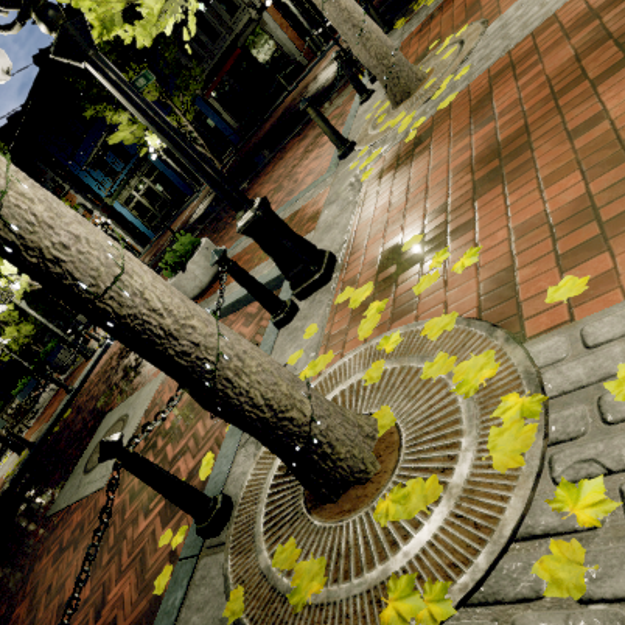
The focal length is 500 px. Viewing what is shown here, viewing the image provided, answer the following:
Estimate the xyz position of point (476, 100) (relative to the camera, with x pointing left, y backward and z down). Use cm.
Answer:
(-137, -478, -177)

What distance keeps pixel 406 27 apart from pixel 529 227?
29.0 ft

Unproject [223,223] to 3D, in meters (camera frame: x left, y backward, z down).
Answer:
(2.40, -13.27, -2.24)

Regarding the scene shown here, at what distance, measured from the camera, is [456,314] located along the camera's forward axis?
2.66 m

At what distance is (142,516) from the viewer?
418 centimetres

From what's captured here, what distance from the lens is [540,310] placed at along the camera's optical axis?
7.58ft

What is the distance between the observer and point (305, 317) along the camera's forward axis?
4.17 metres

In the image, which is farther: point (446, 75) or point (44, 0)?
point (446, 75)

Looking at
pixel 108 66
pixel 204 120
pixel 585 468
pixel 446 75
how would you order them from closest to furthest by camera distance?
pixel 585 468 < pixel 108 66 < pixel 446 75 < pixel 204 120

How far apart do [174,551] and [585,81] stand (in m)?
4.11

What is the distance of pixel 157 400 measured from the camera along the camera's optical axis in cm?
645

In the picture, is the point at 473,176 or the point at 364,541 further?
the point at 473,176

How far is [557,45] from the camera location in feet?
14.1

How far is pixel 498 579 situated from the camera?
1521 mm

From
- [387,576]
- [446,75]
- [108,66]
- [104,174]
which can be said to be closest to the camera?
[387,576]

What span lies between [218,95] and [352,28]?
26.2m

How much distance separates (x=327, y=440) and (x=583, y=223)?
1.56m

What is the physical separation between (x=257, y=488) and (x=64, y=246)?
180 cm

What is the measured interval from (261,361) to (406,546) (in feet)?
3.03

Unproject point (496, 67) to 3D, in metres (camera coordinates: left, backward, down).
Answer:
(-1.58, -4.97, -2.10)

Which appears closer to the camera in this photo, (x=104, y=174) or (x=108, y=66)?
(x=108, y=66)

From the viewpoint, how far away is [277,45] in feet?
92.1

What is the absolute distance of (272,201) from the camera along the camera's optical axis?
980 cm
